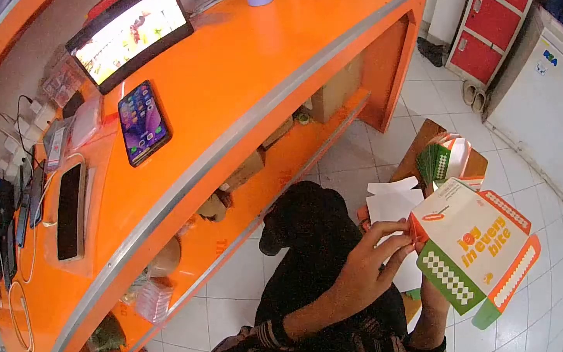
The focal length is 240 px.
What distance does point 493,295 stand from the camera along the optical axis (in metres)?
0.153

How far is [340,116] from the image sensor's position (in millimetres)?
1045

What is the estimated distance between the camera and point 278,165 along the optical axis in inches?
40.23

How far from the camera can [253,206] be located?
3.222ft

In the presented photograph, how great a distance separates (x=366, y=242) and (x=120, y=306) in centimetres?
118.6

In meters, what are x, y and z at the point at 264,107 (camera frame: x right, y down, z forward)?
(-0.023, -0.091, 0.307)

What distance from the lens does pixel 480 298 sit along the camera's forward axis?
0.160 metres

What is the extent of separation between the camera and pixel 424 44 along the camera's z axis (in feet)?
4.845

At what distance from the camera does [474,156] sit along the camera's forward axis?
0.629 meters

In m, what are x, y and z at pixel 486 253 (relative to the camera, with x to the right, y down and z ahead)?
(0.236, 0.094, 0.189)

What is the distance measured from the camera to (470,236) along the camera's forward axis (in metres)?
0.213

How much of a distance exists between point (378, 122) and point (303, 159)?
49.4 cm

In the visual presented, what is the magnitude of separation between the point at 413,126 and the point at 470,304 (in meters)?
1.266

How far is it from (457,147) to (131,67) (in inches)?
31.09

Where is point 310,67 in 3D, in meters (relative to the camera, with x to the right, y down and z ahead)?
(0.043, -0.162, 0.330)

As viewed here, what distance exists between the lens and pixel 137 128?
1.045 ft
